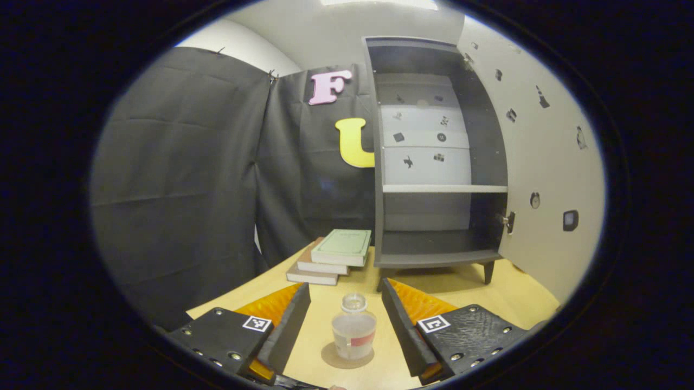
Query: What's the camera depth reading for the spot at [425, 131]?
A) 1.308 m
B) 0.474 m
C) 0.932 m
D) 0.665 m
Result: D
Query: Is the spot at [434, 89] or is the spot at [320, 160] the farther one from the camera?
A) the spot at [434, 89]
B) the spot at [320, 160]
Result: B
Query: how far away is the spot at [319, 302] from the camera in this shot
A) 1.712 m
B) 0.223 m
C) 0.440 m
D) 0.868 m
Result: C
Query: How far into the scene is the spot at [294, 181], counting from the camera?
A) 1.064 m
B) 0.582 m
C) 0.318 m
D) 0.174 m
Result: A
